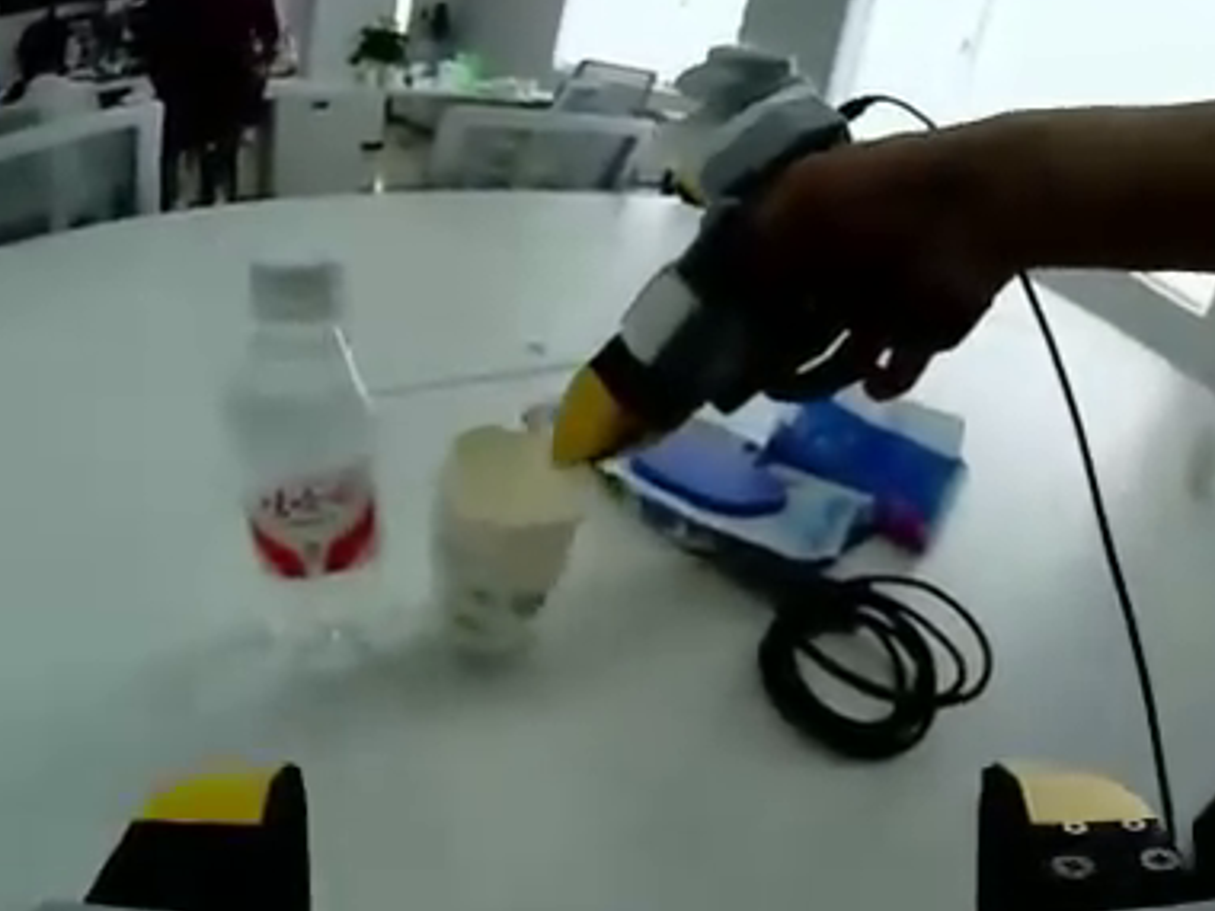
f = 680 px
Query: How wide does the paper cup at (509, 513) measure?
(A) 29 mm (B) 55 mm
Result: B
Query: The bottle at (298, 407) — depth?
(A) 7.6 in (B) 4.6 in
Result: A
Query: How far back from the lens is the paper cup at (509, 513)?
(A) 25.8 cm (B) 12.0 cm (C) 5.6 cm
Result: A
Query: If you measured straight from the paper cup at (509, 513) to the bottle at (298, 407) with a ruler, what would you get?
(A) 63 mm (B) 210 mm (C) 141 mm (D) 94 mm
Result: D
